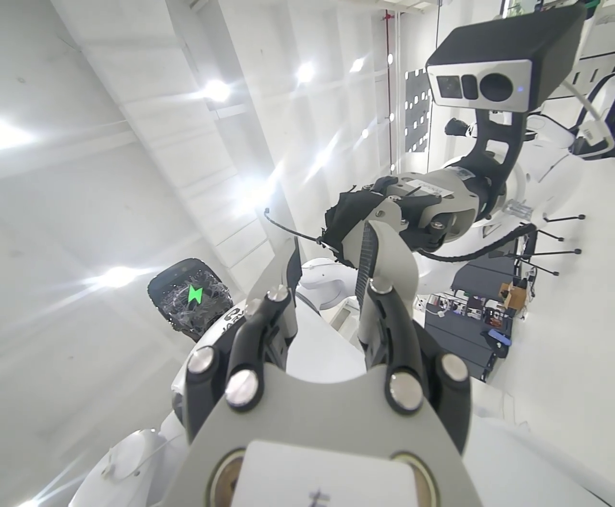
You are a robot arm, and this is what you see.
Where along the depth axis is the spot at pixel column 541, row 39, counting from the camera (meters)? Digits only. 0.10
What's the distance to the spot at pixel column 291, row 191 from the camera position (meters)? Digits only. 5.18
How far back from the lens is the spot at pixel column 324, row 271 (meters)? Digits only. 0.57
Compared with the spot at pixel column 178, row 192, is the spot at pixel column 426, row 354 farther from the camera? Nope
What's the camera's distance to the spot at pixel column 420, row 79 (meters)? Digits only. 6.57
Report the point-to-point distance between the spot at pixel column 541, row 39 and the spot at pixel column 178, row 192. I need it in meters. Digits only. 4.34
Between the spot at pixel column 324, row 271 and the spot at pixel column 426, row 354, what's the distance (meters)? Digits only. 0.50
